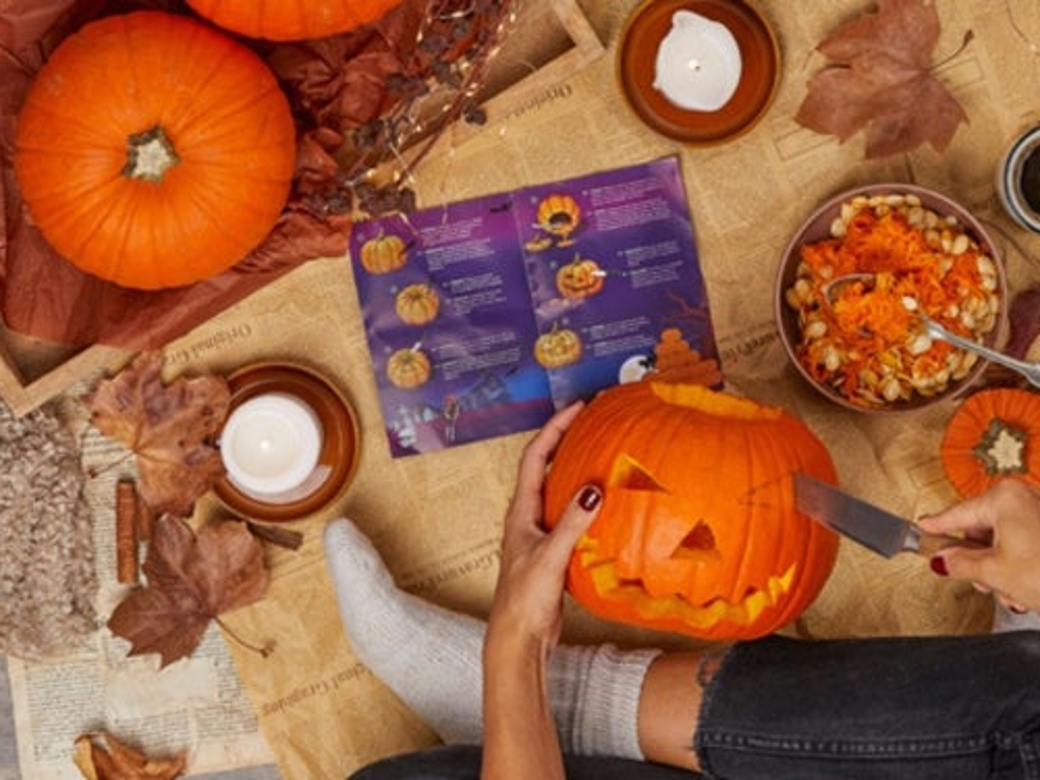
distance from the bowl of pumpkin pulp @ (x=889, y=297) to the metal spoon @ (x=1030, y=370) (m)?
0.11 metres
Would you mind estimating how wide the bowl of pumpkin pulp @ (x=889, y=297) is (m)?
0.16 metres
how long the purple instruction booklet @ (x=530, y=303) is (m)?
0.25 metres
Edge to edge, how wide is the white sock @ (x=453, y=660) (m)?
0.09 metres
In this picture, how far from the camera is the bowl of pumpkin pulp @ (x=889, y=297) (m)?
1.36 metres
What distance separates the purple instruction booklet @ (x=530, y=303) from the white sock @ (x=453, y=660) (m)?
0.27 metres
